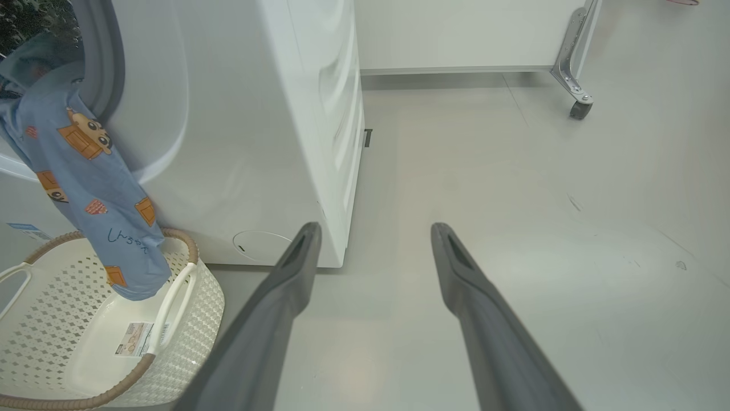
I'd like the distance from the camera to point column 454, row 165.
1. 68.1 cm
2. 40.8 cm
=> 1
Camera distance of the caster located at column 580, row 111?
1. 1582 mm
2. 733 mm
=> 2
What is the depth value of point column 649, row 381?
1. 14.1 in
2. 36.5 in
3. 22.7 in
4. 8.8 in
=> 1
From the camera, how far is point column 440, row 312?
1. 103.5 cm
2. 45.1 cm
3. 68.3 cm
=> 2
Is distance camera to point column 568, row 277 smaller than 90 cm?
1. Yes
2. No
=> 1
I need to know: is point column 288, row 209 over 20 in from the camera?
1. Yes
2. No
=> 2
